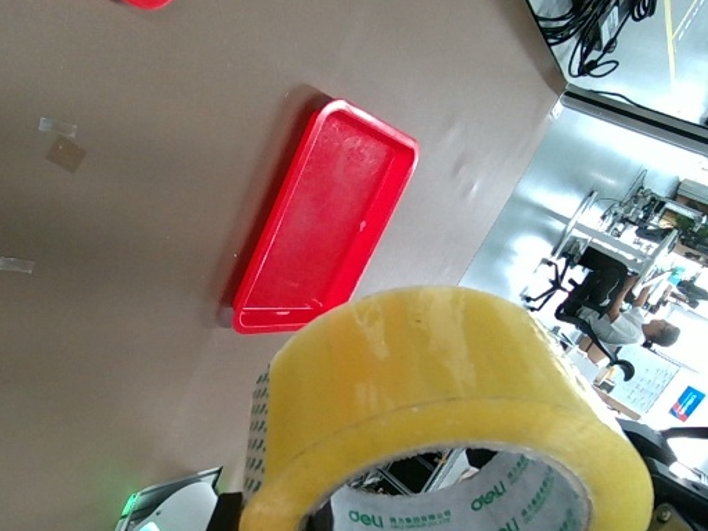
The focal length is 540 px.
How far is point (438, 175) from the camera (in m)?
1.01
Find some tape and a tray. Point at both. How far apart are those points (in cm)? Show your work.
Tape: at (402, 373), depth ≈ 12.9 cm
Tray: at (352, 165), depth ≈ 78.9 cm
Difference across the image ≈ 24.4 cm
Depth difference = 78.9 − 12.9 = 66.0 cm
Straight-line distance = √(difference across the image² + depth difference²) = √(24.4² + 66.0²) = 70.4 cm
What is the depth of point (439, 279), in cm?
130.6
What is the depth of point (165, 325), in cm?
69.1
